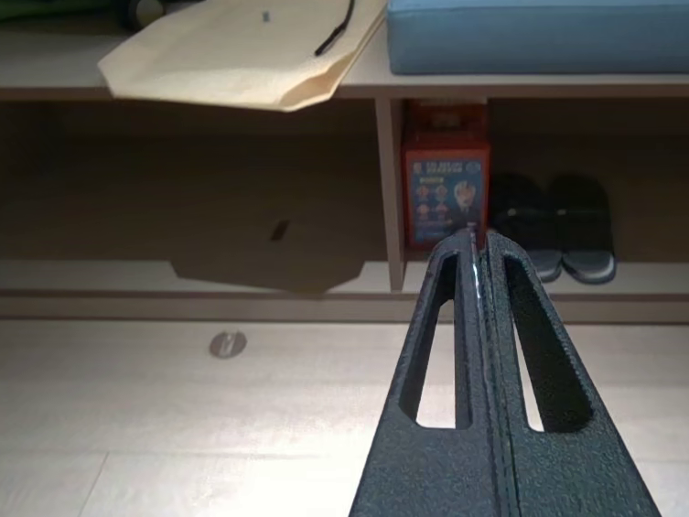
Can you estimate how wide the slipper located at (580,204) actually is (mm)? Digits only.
96
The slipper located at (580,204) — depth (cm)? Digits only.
105.7
